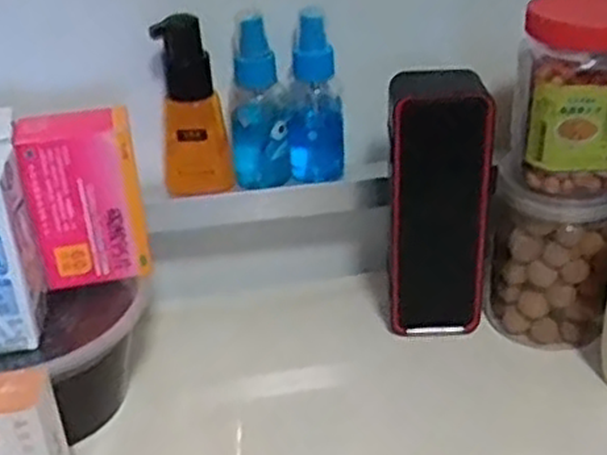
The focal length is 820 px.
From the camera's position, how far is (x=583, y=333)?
540 mm

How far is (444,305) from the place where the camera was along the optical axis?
559 mm

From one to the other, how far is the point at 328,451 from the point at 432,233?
15.5 centimetres

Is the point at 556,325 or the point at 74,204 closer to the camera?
the point at 74,204

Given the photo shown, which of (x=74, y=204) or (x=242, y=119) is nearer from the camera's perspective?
(x=74, y=204)

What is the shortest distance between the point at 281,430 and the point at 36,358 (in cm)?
15.2

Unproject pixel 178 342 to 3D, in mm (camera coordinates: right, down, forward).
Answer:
(-86, 79, 575)

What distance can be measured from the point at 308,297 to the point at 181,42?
20.6 centimetres

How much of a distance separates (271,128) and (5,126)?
16.9 cm

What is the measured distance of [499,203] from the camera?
0.515 meters

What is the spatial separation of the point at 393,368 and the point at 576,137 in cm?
19.0

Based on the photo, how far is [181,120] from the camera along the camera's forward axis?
53.8 cm

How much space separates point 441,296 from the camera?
55.7cm

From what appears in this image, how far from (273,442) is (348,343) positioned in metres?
0.095

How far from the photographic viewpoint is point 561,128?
1.534 feet

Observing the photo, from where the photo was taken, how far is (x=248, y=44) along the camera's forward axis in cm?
52.7

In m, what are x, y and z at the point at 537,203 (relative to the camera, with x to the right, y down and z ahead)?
(0.146, -0.015, 0.505)

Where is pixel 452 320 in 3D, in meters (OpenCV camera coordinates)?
(0.102, 0.064, 0.562)

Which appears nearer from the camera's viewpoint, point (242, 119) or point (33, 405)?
point (33, 405)

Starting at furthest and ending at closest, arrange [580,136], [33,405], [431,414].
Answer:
1. [431,414]
2. [580,136]
3. [33,405]

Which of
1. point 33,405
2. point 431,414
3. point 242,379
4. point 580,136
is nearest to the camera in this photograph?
point 33,405

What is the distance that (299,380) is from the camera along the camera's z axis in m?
0.558

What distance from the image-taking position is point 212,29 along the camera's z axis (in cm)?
53.3
